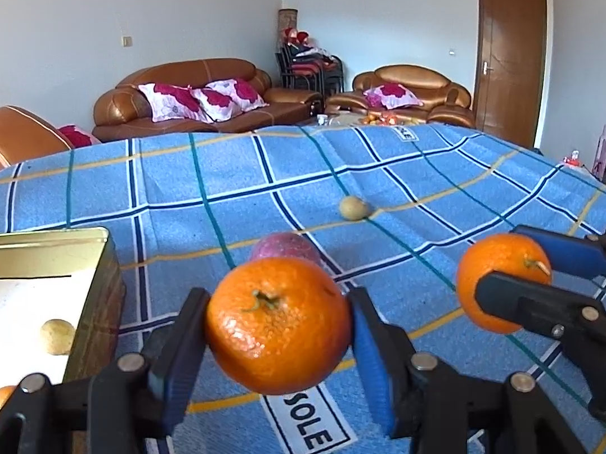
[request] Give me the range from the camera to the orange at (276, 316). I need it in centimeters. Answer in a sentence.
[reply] The camera sees the orange at (276, 316) at a depth of 9.4 centimeters.
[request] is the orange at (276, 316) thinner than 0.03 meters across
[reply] no
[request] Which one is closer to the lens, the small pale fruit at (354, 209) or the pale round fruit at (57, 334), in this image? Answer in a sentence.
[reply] The small pale fruit at (354, 209) and the pale round fruit at (57, 334) differ in depth, and the closer of them is the pale round fruit.
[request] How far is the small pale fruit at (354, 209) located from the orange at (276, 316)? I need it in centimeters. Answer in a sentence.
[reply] As the crow flies, the small pale fruit at (354, 209) to the orange at (276, 316) is 27.4 centimeters.
